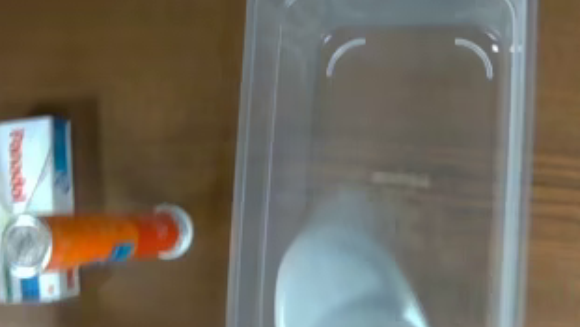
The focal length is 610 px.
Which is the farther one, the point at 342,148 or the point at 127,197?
the point at 127,197

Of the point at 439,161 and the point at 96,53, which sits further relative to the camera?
the point at 96,53

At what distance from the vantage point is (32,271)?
281 mm

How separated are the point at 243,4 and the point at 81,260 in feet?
0.648

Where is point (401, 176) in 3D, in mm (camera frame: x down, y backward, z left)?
(8, -367, -69)

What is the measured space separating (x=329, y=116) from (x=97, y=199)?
175 millimetres

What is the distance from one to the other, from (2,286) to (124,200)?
99 mm

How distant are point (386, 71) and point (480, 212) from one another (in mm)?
102

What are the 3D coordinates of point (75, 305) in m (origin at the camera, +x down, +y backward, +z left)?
(0.100, -0.433, 0.150)

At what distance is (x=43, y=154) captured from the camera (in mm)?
415

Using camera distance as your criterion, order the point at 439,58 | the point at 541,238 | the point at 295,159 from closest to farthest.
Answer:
the point at 541,238 < the point at 439,58 < the point at 295,159

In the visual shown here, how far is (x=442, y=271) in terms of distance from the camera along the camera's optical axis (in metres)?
0.356

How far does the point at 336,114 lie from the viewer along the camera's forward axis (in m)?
0.381

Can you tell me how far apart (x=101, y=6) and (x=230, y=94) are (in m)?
0.119

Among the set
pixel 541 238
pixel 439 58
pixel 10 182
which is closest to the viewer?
pixel 541 238

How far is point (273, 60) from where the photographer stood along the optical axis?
1.012ft

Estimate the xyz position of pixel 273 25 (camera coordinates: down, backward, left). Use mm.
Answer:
(-68, -300, 8)

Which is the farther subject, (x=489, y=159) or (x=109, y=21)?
(x=109, y=21)

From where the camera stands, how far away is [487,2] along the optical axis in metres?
0.351

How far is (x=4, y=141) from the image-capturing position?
1.391 ft

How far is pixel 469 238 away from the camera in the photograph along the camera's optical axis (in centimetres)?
35.3

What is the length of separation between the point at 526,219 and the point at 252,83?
17.7cm

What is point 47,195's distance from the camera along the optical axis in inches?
16.23
